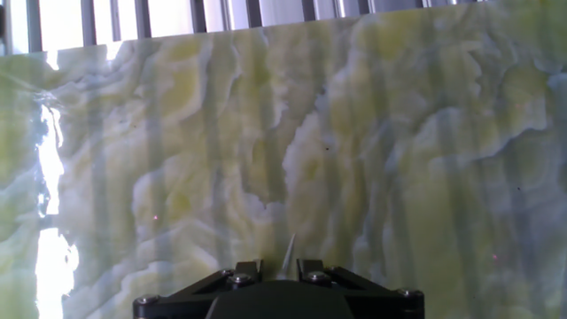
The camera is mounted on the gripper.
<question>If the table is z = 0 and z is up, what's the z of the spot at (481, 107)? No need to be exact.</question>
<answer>Its height is 0.00 metres.</answer>
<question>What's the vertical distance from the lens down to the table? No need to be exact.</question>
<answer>It's 0.27 metres up.</answer>
